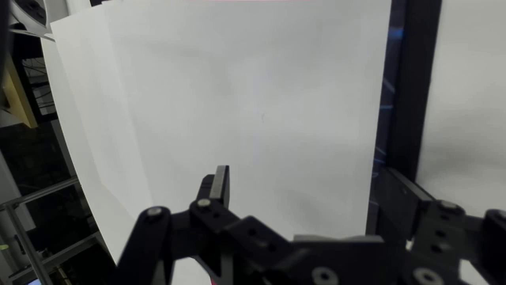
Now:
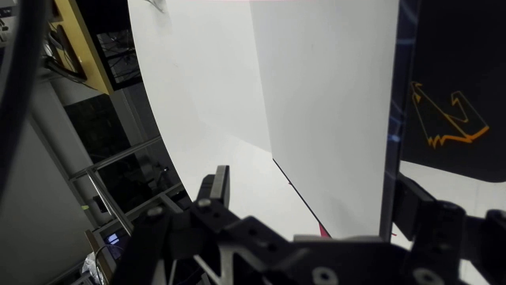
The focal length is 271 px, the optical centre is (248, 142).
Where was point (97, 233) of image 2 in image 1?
[10, 281]
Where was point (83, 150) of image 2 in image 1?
[10, 180]
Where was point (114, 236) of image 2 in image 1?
[36, 282]
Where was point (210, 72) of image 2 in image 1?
[99, 133]
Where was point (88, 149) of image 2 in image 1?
[17, 179]
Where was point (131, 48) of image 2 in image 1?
hidden
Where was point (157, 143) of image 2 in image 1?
hidden
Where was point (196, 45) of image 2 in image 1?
[84, 101]
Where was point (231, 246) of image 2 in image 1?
on the gripper
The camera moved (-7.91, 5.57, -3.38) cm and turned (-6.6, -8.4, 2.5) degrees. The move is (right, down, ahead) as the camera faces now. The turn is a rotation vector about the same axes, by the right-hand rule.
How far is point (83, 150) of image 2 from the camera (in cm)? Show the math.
In image 1: (10, 180)
Lens distortion: small
Without the rotation = (10, 180) rotated by (6.6, 8.4, -2.5) degrees = (76, 155)
Parallax in x = 76 - 83 = -7 px, too small to triangulate
Depth by eye: about 403.3 cm
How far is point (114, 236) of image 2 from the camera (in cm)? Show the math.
In image 1: (36, 282)
Lens distortion: small
Without the rotation = (36, 282) rotated by (6.6, 8.4, -2.5) degrees = (107, 241)
Parallax in x = 107 - 114 = -7 px, too small to triangulate
Depth by eye: about 379.2 cm
